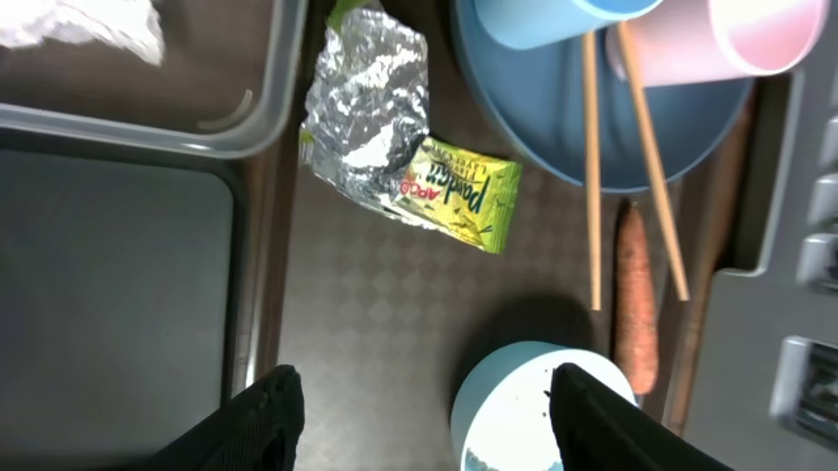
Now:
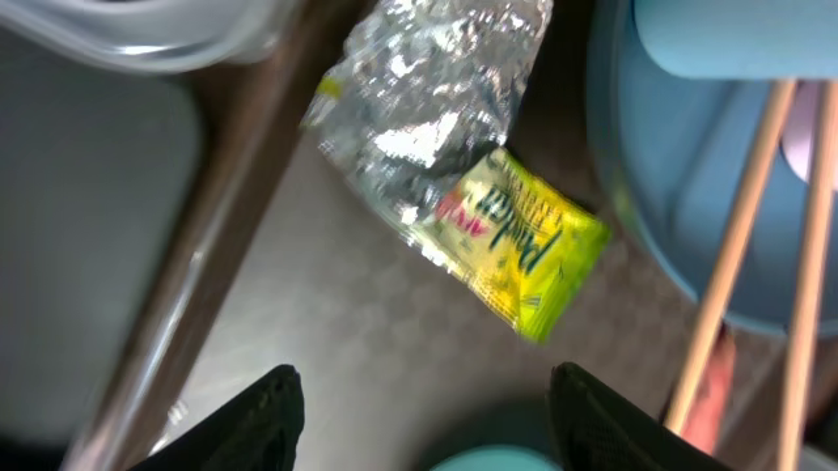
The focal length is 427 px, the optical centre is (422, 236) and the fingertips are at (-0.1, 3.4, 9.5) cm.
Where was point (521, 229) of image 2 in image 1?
[462, 184]
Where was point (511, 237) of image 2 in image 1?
[456, 192]
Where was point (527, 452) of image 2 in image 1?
[528, 342]
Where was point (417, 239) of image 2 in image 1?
[396, 213]
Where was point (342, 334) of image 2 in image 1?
[369, 300]
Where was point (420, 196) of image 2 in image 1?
[388, 186]
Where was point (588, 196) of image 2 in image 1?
[498, 148]
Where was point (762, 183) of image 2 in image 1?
[596, 99]
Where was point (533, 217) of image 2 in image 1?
[467, 174]
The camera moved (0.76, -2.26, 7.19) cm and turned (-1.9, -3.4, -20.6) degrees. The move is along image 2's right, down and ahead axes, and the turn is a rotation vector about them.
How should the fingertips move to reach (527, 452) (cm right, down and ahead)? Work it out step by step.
Same point in image 1: (528, 342)
Lens distortion: small
With the camera's turn undone = (528, 342) rotated by (1.9, 3.4, 20.6) degrees = (512, 364)
Disparity in y = 364 - 452 = -88 px
Pixels from centre = 364 - 236 = 128 px
Depth = (focal length * move down - pixels from centre * move ahead) / disparity = (427 * (-2.26) - 128 * 7.19) / (-88) = (-965.02 - 920.32) / (-88) = -1885.34 / (-88) = 21.4 cm
Right of the camera = (x - centre x) * depth / focal length = (527 - 422) * 21.4 / 427 = 5.3 cm
Down from the camera = (y - centre y) * depth / focal length = (452 - 236) * 21.4 / 427 = 10.8 cm
From the fingertips = (right, down, depth) - fingertips = (5.3, 10.8, 21.4) - (-0.1, 3.4, 9.5) = (5.4, 7.4, 11.9) cm
Would closing now pinch that exact spot? no
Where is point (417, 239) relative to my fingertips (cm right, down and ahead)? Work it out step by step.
Same point in image 1: (396, 213)
Lens distortion: small
With the camera's turn undone = (396, 213) rotated by (1.9, 3.4, 20.6) degrees = (433, 196)
Disparity in y = 196 - 239 = -43 px
Pixels from centre = 196 - 236 = -40 px
Depth = (focal length * move down - pixels from centre * move ahead) / disparity = (427 * (-2.26) - (-40) * 7.19) / (-43) = (-965.02 - (-287.6)) / (-43) = -677.42 / (-43) = 15.8 cm
Right of the camera = (x - centre x) * depth / focal length = (417 - 422) * 15.8 / 427 = -0.2 cm
Down from the camera = (y - centre y) * depth / focal length = (239 - 236) * 15.8 / 427 = 0.1 cm
From the fingertips = (right, down, depth) - fingertips = (-0.2, 0.1, 15.8) - (-0.1, 3.4, 9.5) = (-0.1, -3.3, 6.3) cm
Would closing now pinch that exact spot? no
